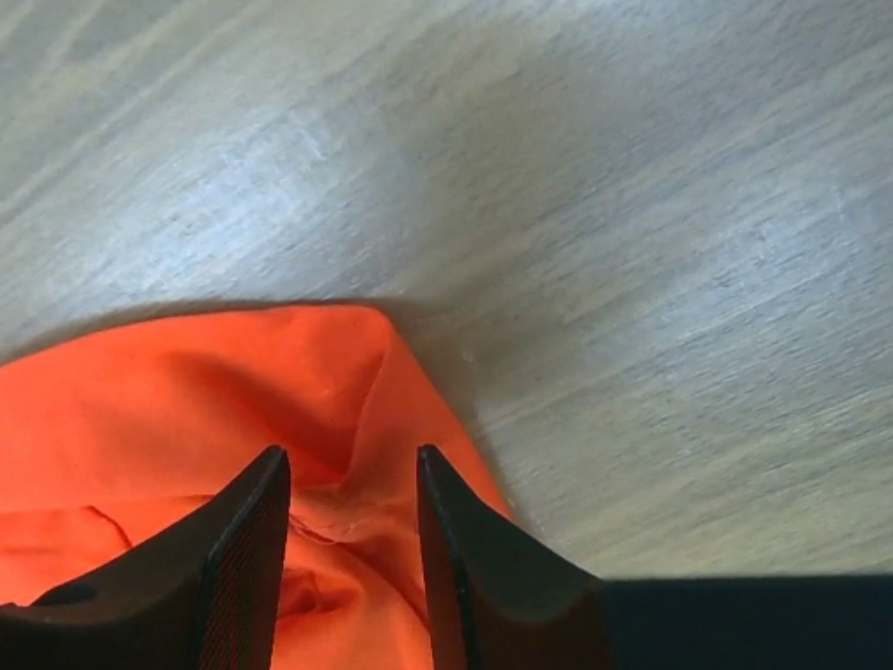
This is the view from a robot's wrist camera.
[INFO] sideways alignment to the cloth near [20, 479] (inches; use signs: + is right): -3.2
[INFO] forward TCP travel left to the cloth (inches): 0.3
